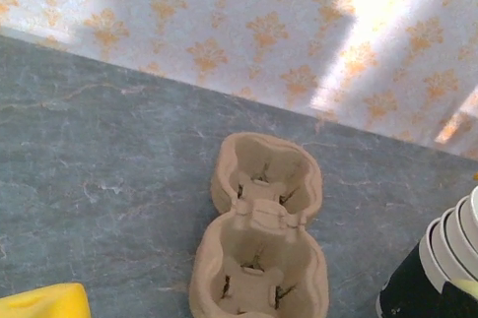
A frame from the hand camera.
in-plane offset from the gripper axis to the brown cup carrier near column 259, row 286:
left 0.1 cm, down 17.4 cm
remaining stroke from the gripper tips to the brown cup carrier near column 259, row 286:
18.5 cm
